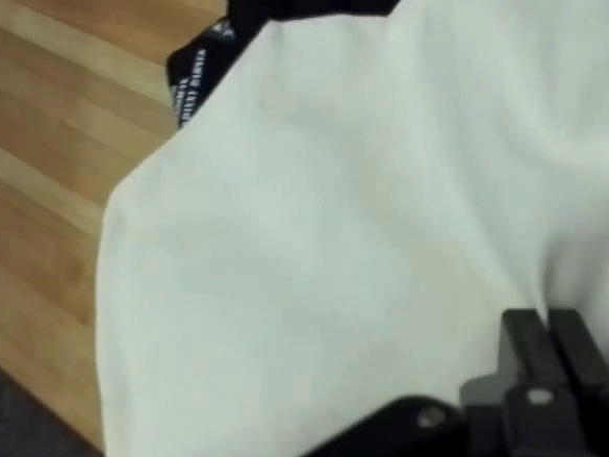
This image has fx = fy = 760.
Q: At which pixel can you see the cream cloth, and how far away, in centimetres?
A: (315, 252), 18.3 centimetres
